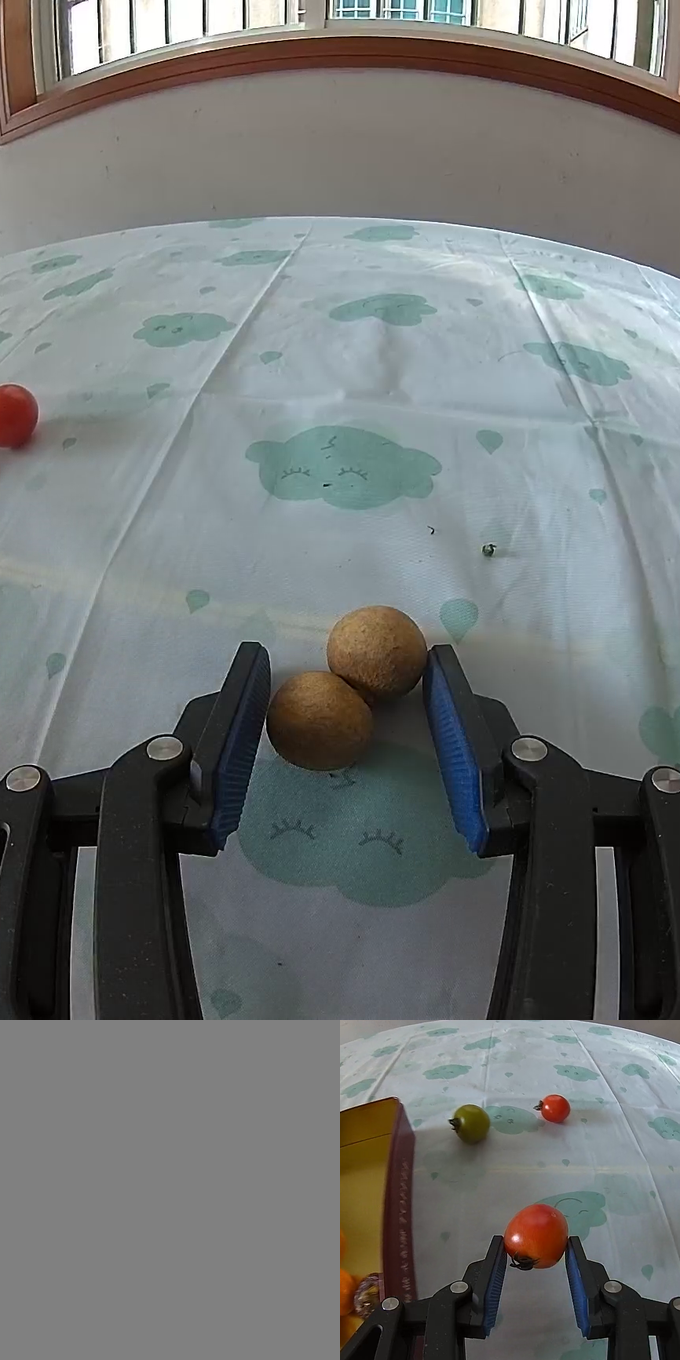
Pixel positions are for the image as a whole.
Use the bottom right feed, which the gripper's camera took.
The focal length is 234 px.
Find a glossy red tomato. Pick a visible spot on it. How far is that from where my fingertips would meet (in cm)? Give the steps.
Where the fingertips would meet: at (535, 1244), depth ≈ 13.1 cm
Glossy red tomato: at (536, 1241), depth ≈ 10.5 cm
Forward = object depth - fingertip depth = 10.5 - 13.1 = -2.6 cm
Right of the fingertips ≈ 0.0 cm
Down from the fingertips ≈ -0.8 cm
Total distance = √(forward² + right² + down²) = √((-2.6)² + 0.0² + (-0.8)²) = 2.7 cm
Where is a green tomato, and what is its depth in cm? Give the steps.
Position in the image: (471, 1122)
Opposite edges: (456, 1135), (485, 1111)
Apparent size = √((485 - 456)² + (1135 - 1111)²) = 38 px
Actual size ≈ 3.4 cm
Depth = focal length × actual size / apparent size = 234 × 3.4 / 38 = 20.9 cm
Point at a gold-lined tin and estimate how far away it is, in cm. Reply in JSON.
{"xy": [395, 1138], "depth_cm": 15.8}
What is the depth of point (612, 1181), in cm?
21.2
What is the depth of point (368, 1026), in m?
0.679
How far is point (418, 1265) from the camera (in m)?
0.154
